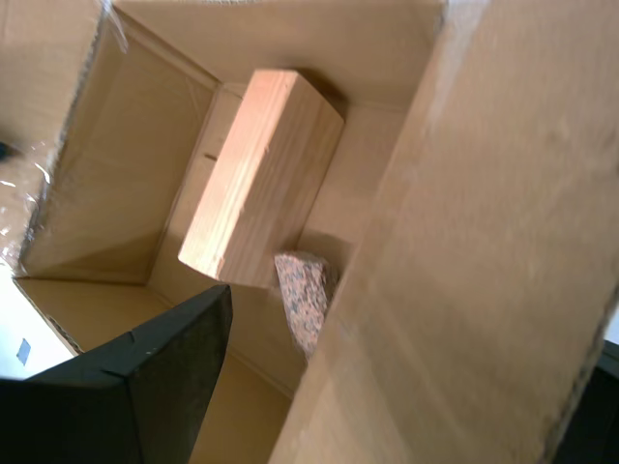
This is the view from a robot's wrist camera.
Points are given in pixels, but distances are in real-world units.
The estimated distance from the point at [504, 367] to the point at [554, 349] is 0.9 cm.
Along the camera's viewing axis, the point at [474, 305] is 7.0 cm out.
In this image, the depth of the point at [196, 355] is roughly 8.3 cm.
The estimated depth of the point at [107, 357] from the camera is 6.5 cm.
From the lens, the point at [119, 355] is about 6.6 cm away.
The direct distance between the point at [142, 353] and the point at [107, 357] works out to 0.6 cm.
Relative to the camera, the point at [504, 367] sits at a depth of 6.2 cm.
